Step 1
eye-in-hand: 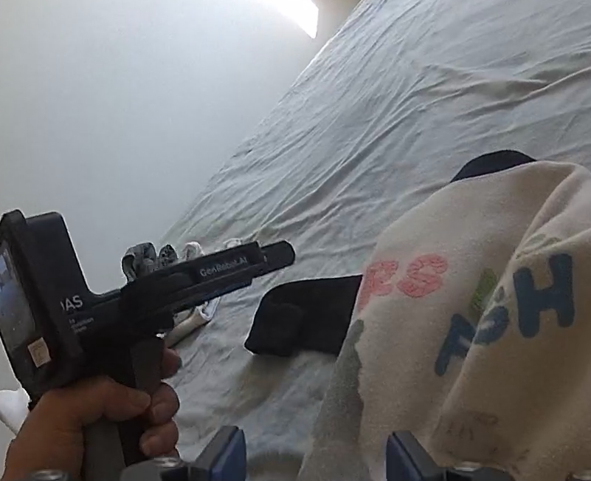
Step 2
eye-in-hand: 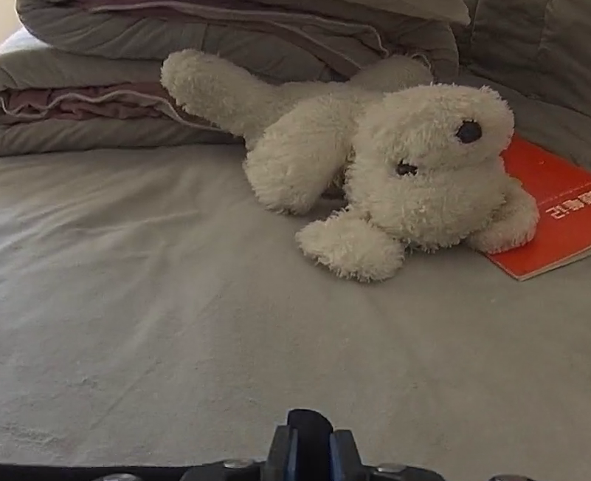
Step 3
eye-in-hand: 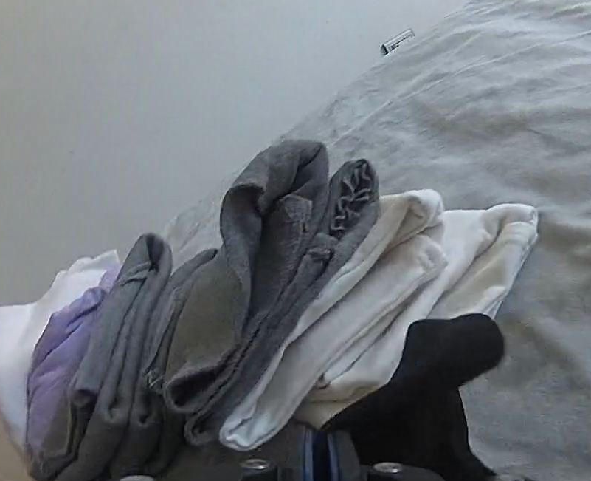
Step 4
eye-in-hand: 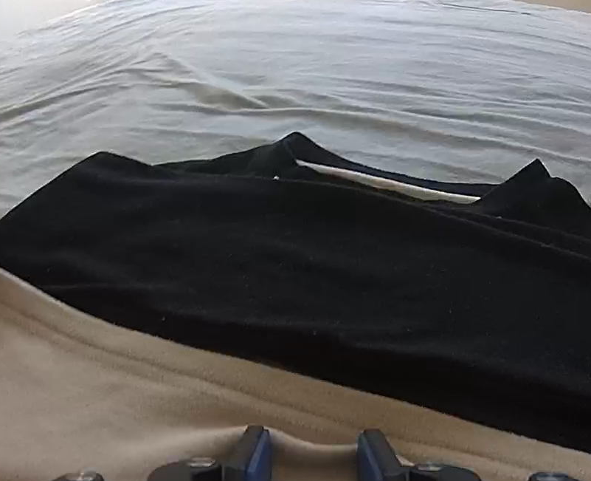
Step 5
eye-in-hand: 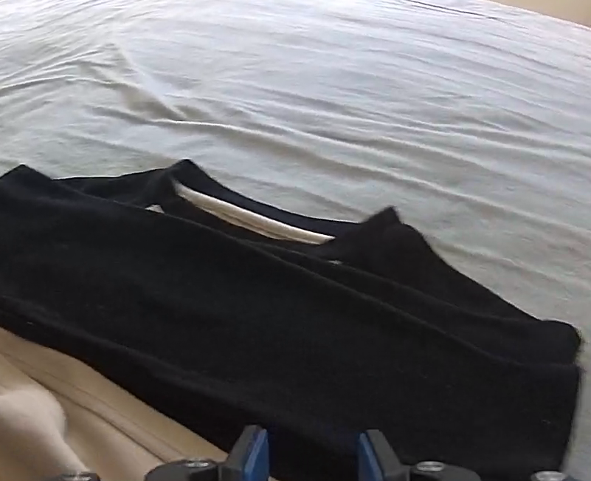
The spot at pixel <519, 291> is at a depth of 32 cm.
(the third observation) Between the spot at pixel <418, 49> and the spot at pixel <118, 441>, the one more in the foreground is the spot at pixel <118, 441>.
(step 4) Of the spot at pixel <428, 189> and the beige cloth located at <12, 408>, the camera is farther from the spot at pixel <428, 189>.
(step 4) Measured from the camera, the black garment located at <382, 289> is 22 cm away.
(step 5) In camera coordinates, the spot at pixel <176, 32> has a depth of 76 cm.
